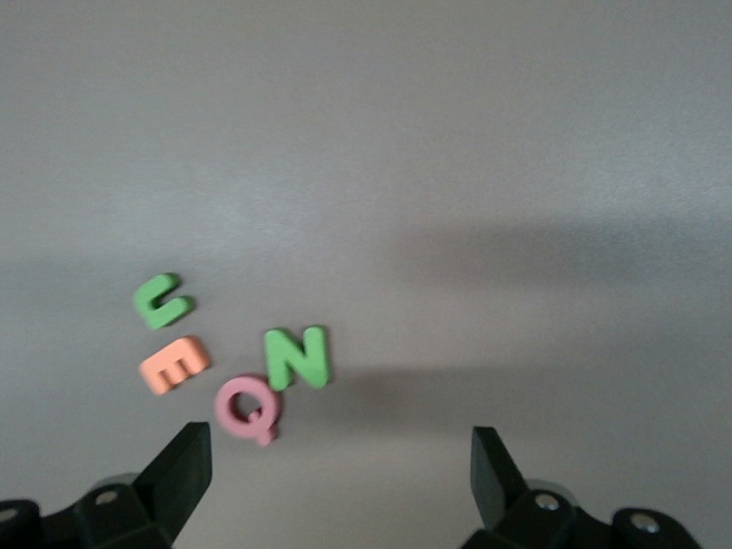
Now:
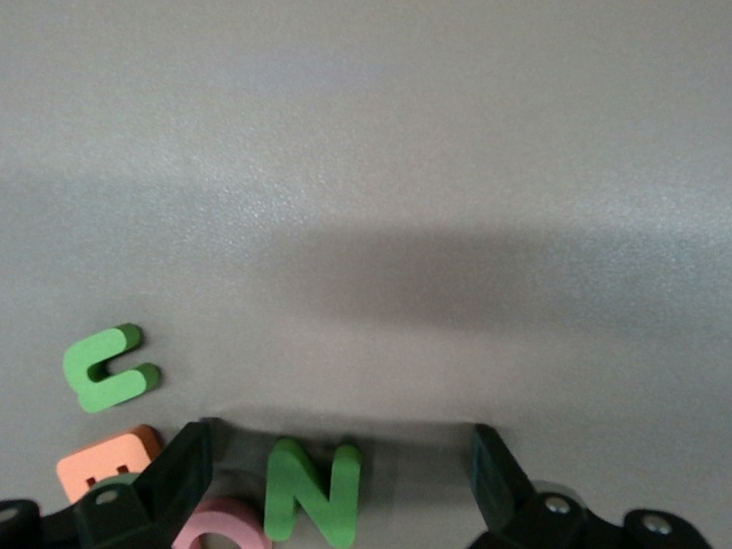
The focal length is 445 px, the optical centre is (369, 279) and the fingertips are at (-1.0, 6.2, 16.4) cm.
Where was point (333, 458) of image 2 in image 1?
[305, 333]
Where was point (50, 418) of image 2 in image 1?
[129, 335]
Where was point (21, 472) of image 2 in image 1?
[115, 374]
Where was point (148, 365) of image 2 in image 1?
[185, 296]
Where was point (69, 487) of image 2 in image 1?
[147, 377]
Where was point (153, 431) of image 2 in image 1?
[196, 338]
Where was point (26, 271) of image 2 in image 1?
[91, 239]
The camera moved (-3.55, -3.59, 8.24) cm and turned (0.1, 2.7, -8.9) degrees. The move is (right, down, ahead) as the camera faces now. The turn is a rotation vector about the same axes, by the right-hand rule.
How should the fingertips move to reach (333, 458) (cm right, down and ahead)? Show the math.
Same point in image 1: (305, 333)
Lens distortion: small
Without the rotation = (305, 333) rotated by (-0.1, -2.7, 8.9) degrees = (276, 322)
Parallax in y = 322 - 458 = -136 px
Pixels from centre = 322 - 279 = 43 px
Depth = (focal length * move down - pixels from centre * move ahead) / parallax = (445 * (-3.59) - 43 * 8.24) / (-136) = (-1597.55 - 354.32) / (-136) = -1951.87 / (-136) = 14.4 cm
Right of the camera = (x - centre x) * depth / focal length = (333 - 369) * 14.4 / 445 = -1.2 cm
Down from the camera = (y - centre y) * depth / focal length = (458 - 279) * 14.4 / 445 = 5.8 cm
Offset = (right, down, depth) - fingertips = (-1.2, 5.8, 14.4) - (-1.0, 6.2, 16.4) = (-0.2, -0.4, -2.0) cm
Would the fingertips close on that exact spot? yes
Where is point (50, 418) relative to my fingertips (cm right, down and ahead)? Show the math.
Same point in image 1: (129, 335)
Lens distortion: small
Without the rotation = (129, 335) rotated by (-0.1, -2.7, 8.9) degrees = (95, 297)
Parallax in y = 297 - 418 = -121 px
Pixels from centre = 297 - 279 = 18 px
Depth = (focal length * move down - pixels from centre * move ahead) / parallax = (445 * (-3.59) - 18 * 8.24) / (-121) = (-1597.55 - 148.32) / (-121) = -1745.87 / (-121) = 14.4 cm
Right of the camera = (x - centre x) * depth / focal length = (50 - 369) * 14.4 / 445 = -10.3 cm
Down from the camera = (y - centre y) * depth / focal length = (418 - 279) * 14.4 / 445 = 4.5 cm
Offset = (right, down, depth) - fingertips = (-10.3, 4.5, 14.4) - (-1.0, 6.2, 16.4) = (-9.3, -1.7, -2.0) cm
Would the fingertips close on that exact spot? no
